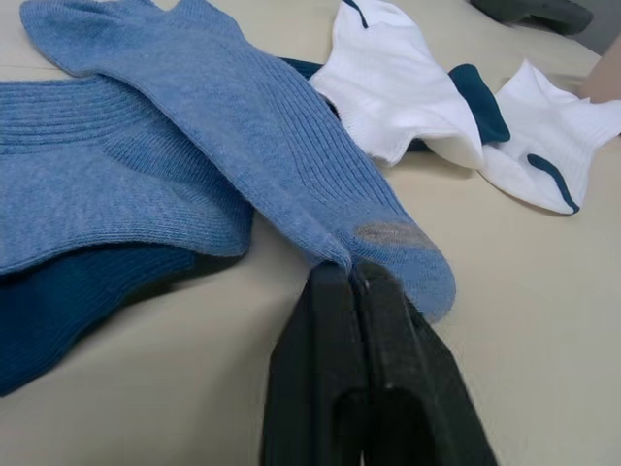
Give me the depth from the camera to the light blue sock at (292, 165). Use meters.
0.136 m

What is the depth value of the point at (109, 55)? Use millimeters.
154 mm

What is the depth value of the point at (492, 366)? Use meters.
0.115 m

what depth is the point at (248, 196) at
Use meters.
0.102 m

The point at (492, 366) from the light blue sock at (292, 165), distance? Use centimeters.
9.1 cm

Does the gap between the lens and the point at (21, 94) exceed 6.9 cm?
Yes

